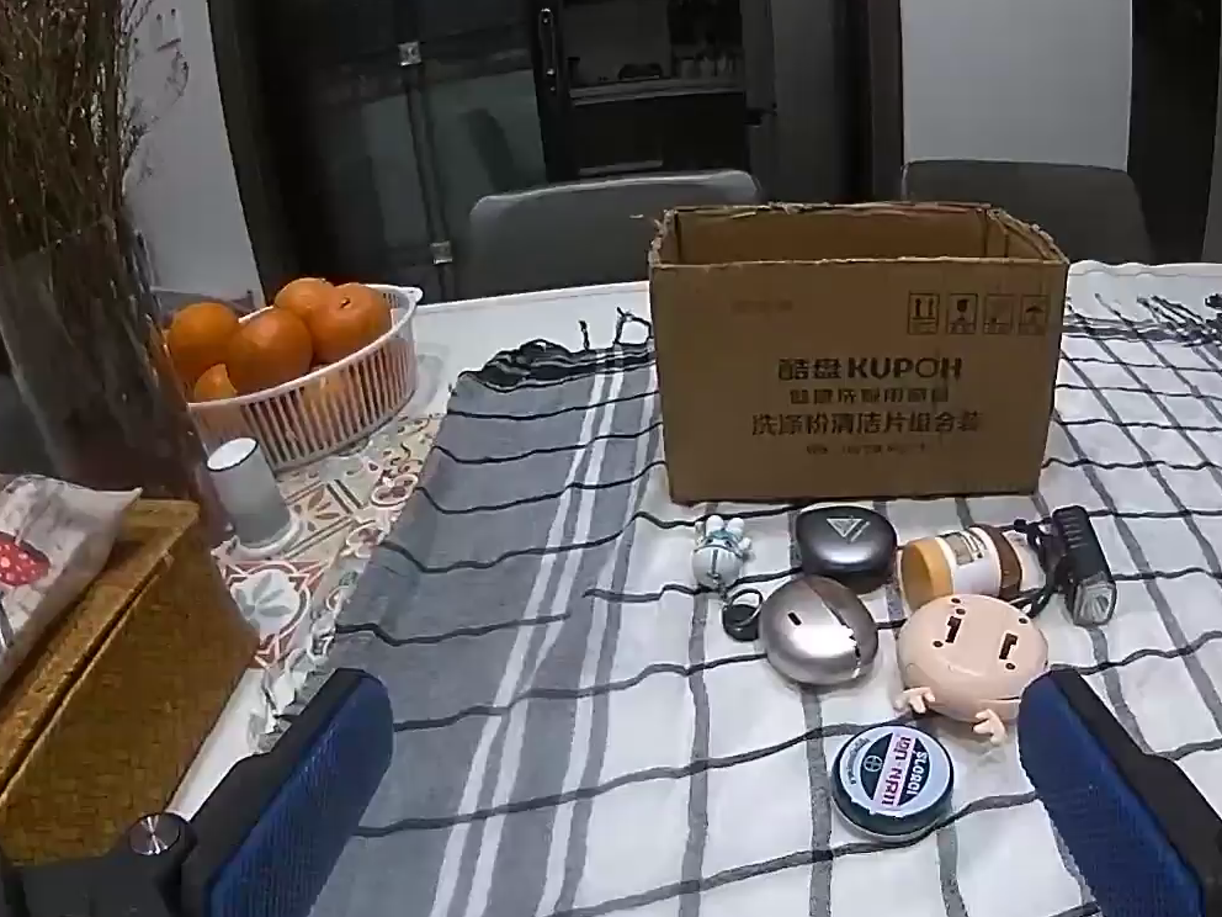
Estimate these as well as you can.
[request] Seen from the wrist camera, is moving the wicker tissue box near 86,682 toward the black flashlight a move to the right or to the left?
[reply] right
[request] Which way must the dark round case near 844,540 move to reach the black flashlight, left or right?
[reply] right
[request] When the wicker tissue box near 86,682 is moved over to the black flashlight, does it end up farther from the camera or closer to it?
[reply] farther
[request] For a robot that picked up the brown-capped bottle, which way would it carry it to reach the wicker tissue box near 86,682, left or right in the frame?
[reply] left
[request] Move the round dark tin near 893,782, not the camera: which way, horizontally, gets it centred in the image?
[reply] left
